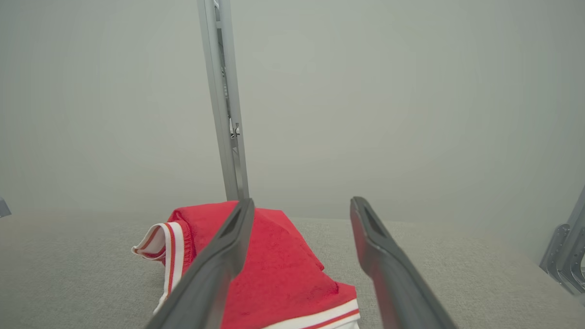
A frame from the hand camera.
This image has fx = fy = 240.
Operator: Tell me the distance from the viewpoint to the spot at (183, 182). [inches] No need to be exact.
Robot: 29 inches
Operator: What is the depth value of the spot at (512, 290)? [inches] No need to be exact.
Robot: 11 inches
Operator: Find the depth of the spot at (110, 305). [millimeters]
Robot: 255 millimeters
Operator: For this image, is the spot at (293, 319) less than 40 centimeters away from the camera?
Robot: yes
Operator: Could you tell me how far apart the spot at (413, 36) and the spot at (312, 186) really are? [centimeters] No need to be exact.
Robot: 45 centimeters
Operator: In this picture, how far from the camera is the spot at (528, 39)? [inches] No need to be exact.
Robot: 19 inches
